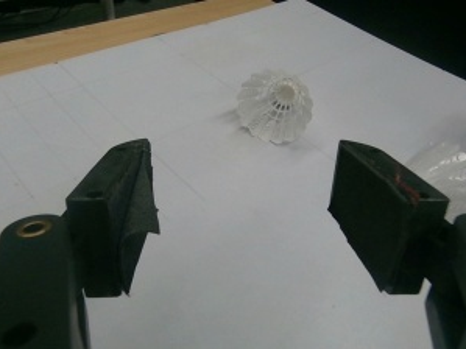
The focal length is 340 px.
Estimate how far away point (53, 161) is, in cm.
24.8
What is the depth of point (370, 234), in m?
0.089
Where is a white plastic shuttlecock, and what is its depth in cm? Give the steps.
Location: (275, 105)
Opposite edges: (240, 92), (308, 120)
Size in pixels = √((308 − 240)² + (120 − 92)²) = 74 px
Real size ≈ 6.2 cm
Depth = focal length × real size / size in pixels = 340 × 6.2 / 74 = 28.5 cm
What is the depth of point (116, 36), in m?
0.426
